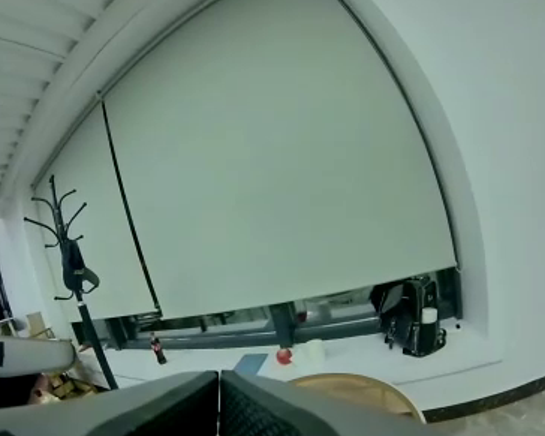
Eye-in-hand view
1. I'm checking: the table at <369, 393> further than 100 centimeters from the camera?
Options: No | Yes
No
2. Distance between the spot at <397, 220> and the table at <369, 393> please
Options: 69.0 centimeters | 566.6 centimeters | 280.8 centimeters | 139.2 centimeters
69.0 centimeters
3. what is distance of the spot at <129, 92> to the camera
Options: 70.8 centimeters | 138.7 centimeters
138.7 centimeters
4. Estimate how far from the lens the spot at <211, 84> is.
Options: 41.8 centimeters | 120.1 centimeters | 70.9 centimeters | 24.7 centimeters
120.1 centimeters
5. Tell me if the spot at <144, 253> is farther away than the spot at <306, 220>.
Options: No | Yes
Yes
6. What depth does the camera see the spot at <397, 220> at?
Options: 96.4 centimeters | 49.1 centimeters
96.4 centimeters
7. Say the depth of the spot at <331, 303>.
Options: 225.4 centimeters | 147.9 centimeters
147.9 centimeters
